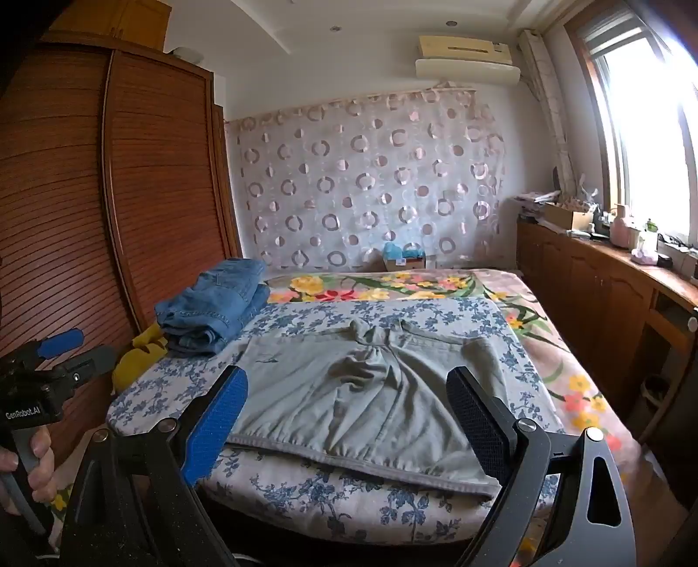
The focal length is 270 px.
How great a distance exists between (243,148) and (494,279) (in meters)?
2.180

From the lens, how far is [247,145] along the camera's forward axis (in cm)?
201.7

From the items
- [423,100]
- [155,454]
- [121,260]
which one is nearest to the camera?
[155,454]

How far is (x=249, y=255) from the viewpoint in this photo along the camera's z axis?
236.9 centimetres

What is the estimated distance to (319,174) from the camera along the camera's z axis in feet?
6.559

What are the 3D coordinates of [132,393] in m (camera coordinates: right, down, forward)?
(-0.238, 0.101, 0.239)

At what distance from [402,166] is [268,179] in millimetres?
1084

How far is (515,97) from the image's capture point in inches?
55.59

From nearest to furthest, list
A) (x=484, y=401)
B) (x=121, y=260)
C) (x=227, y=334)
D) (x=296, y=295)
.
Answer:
(x=484, y=401), (x=227, y=334), (x=121, y=260), (x=296, y=295)

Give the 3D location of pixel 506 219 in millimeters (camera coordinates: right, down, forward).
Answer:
(1238, -645, 1777)

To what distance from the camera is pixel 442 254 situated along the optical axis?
1983 mm

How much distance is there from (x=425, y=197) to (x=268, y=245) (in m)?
1.334

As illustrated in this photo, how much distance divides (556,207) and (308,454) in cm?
194.8

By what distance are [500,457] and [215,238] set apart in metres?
1.474

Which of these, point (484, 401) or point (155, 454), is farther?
point (484, 401)

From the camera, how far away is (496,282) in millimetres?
1020

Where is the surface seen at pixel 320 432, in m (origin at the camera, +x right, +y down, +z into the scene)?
(-0.015, 0.086, 0.175)

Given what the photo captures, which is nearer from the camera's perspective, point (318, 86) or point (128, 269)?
point (128, 269)

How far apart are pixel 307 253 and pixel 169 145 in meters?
1.434

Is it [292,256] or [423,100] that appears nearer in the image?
[423,100]

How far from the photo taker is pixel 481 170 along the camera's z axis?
5.619 ft

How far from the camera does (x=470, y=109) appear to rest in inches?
61.69

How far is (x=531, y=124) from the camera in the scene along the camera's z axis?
4.780 feet
